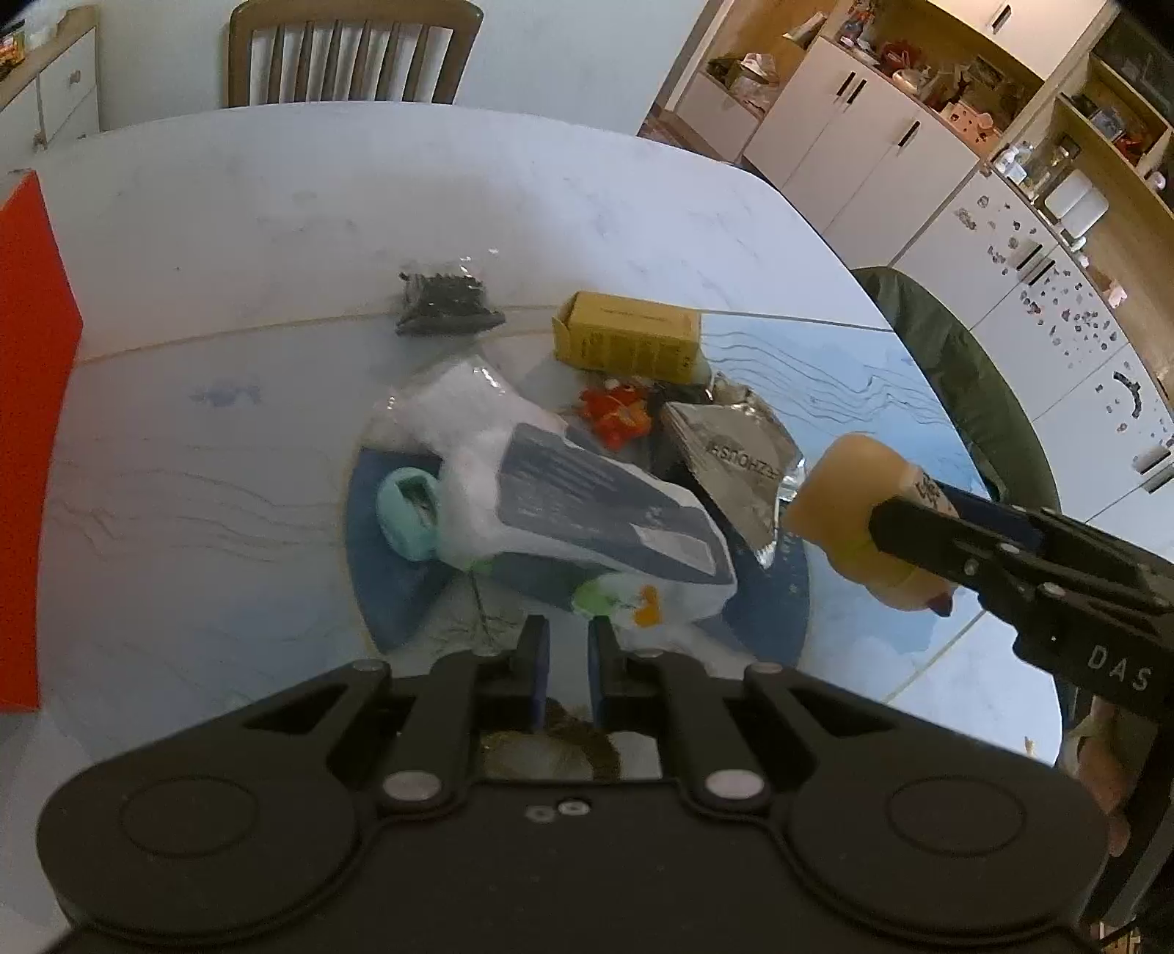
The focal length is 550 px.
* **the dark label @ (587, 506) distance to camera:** 7.8in
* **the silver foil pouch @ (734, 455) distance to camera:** 10.4in
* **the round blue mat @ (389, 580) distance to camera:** 8.4in
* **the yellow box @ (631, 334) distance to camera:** 10.9in
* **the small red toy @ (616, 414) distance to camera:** 10.9in
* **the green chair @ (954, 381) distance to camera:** 21.9in
